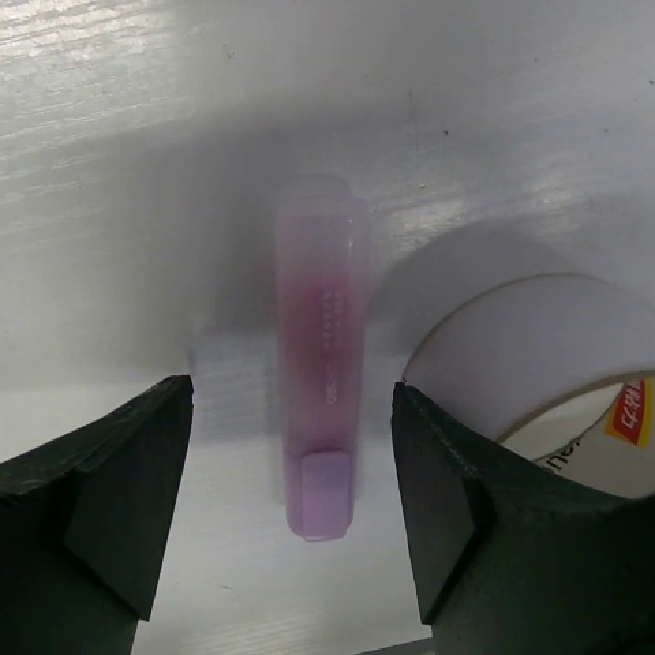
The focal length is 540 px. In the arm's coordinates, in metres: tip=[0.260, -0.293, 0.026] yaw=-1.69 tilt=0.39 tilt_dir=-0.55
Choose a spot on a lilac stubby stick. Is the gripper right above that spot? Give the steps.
Lilac stubby stick: pixel (321, 382)
Where the gripper would land: (285, 380)
Offset right in the picture ≈ 0.010 m
Offset up in the picture ≈ 0.000 m
Picture right, in the arm's axes = (cos(yaw), sin(yaw)) = (cos(-1.69), sin(-1.69)) = (-0.119, -0.993)
Picture up, in the arm's axes = (-sin(yaw), cos(yaw)) = (0.993, -0.119)
Move = offset right * picture right + offset up * picture up = 0.010 * (-0.119, -0.993) + 0.000 * (0.993, -0.119) = (-0.001, -0.010) m
Goal = tip + move = (0.260, -0.293) + (-0.001, -0.010) = (0.259, -0.303) m
Distance to move = sqrt((-0.001)^2 + (-0.010)^2) = 0.010 m
Lined up (within 0.02 m)? 0.010 < 0.02, so yes
